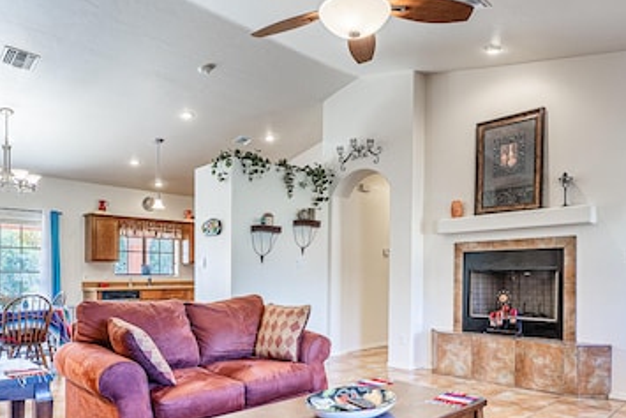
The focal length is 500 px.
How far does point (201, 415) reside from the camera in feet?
8.75

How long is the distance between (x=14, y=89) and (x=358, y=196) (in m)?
4.15

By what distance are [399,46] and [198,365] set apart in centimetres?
352

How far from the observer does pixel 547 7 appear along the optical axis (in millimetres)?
3846

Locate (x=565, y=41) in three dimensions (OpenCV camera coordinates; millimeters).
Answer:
(2172, -1417, 4422)

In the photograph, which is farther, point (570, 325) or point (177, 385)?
point (570, 325)

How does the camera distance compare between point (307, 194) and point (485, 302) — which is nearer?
point (485, 302)

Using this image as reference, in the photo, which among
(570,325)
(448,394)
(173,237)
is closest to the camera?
(448,394)

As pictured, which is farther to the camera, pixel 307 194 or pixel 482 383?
pixel 307 194

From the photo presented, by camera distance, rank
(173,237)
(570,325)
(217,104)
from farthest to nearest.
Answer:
(173,237) > (217,104) > (570,325)

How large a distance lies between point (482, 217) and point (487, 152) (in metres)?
0.71

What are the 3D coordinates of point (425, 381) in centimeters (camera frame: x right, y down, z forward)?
(112, 171, 477)

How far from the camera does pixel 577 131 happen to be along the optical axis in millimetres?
4730

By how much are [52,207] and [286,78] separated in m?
4.48

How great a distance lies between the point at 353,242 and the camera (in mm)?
6826

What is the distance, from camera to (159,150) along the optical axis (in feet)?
23.6

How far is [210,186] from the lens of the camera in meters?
5.93

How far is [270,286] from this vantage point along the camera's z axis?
5839 mm

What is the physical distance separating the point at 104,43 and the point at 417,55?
2949 millimetres

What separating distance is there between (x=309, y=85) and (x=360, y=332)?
332 cm

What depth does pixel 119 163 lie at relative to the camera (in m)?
7.50

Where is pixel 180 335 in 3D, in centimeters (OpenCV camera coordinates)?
(-88, 85, 328)

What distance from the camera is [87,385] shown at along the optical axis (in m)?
2.56
